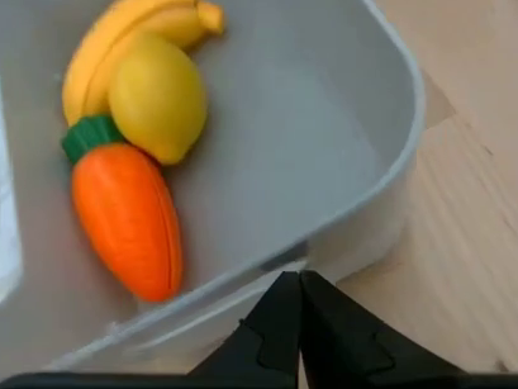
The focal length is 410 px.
For a two-finger grasp, how wide is the lemon?

approximately 4.3 centimeters

How long would a straight line from the orange carrot near [123, 203] to the lemon near [157, 94] be?

approximately 4.8 centimeters

Range to the lemon?

approximately 16.9 centimeters

